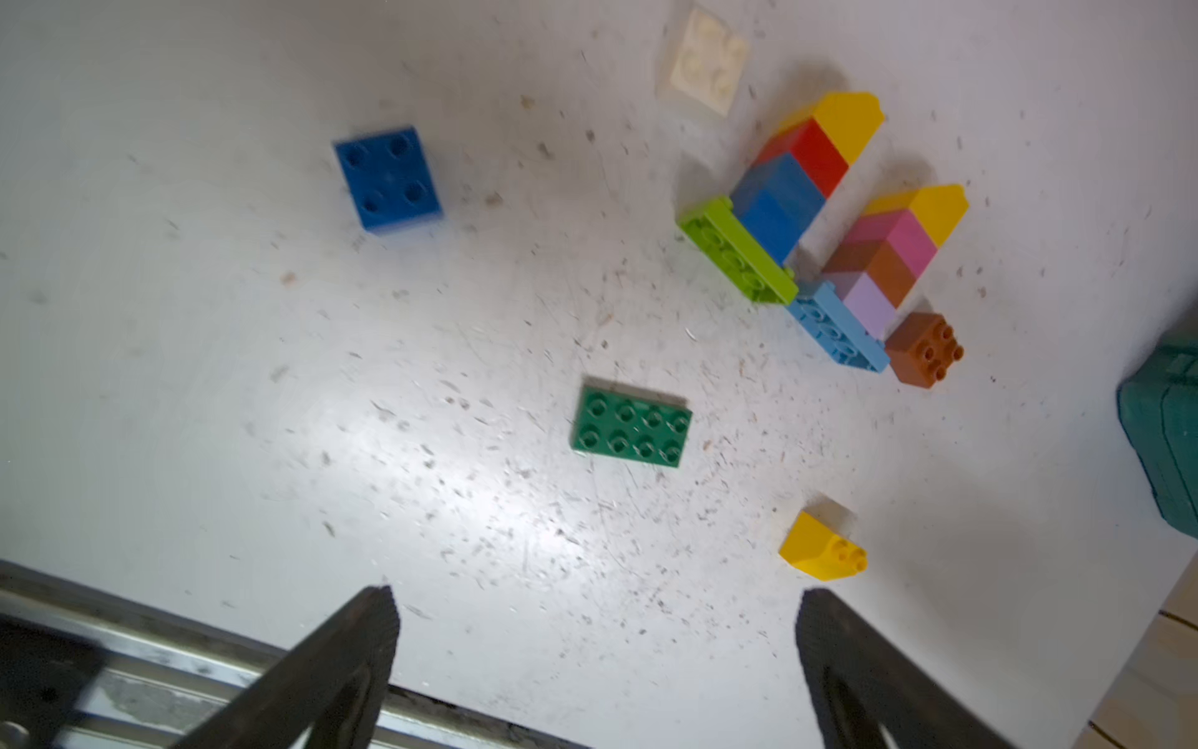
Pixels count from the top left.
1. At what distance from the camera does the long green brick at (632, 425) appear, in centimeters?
22.2 cm from the camera.
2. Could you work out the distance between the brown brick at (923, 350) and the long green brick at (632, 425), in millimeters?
Just about 179 mm.
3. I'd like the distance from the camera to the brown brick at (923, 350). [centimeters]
Maybe 24.5 cm.
